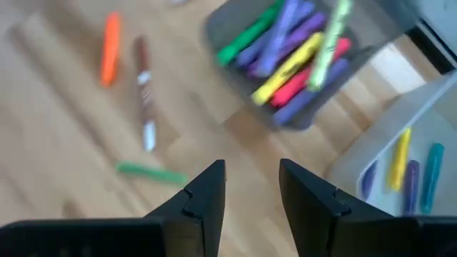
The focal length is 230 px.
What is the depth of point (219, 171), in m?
0.089
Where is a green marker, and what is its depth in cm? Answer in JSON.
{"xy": [337, 23], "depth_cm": 27.7}
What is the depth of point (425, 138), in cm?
29.5
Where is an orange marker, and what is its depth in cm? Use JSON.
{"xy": [113, 21], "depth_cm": 28.2}
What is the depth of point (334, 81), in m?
0.282
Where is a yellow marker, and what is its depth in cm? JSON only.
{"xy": [400, 158], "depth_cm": 28.4}
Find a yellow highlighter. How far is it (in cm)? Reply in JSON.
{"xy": [302, 54], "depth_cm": 26.9}
